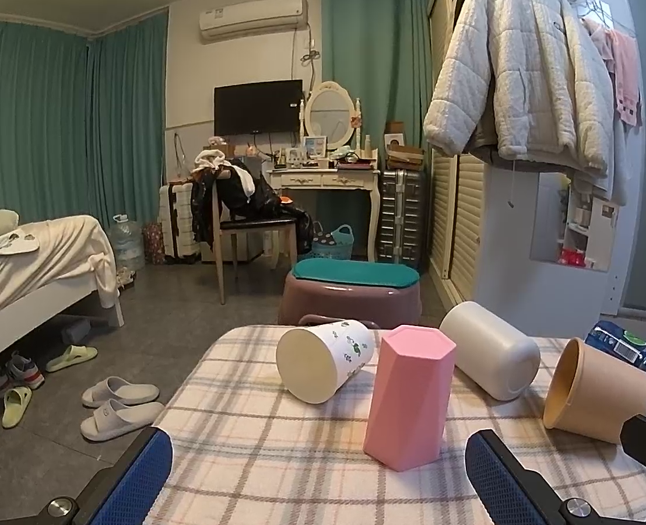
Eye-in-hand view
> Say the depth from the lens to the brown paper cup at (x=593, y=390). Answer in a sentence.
The camera is 8.6 in from the brown paper cup at (x=593, y=390).
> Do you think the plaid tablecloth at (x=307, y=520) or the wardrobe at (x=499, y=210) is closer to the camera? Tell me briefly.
The plaid tablecloth is closest.
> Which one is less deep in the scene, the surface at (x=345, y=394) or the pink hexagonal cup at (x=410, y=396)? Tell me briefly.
That would be the pink hexagonal cup at (x=410, y=396).
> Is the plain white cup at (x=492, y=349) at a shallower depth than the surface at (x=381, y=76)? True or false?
True
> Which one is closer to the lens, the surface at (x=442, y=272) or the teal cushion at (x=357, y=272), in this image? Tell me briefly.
Pretty sure it's the teal cushion at (x=357, y=272).
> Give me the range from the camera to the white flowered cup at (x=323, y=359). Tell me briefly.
Roughly 11.7 in.
